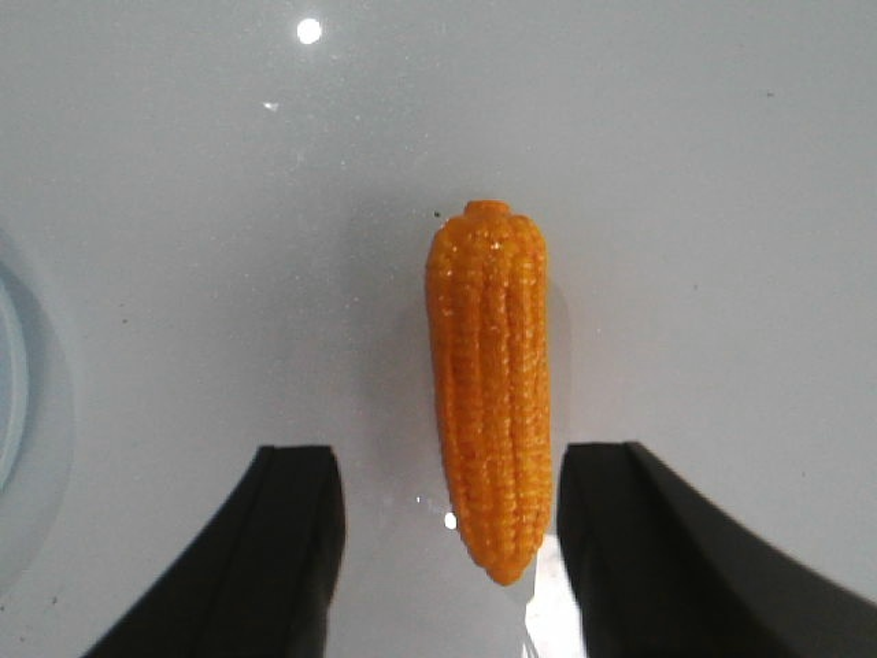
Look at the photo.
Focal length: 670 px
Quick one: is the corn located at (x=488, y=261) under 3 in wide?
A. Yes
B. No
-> A
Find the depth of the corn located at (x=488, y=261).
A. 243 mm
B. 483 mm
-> A
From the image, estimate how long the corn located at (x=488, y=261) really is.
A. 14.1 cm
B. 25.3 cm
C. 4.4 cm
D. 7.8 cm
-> A
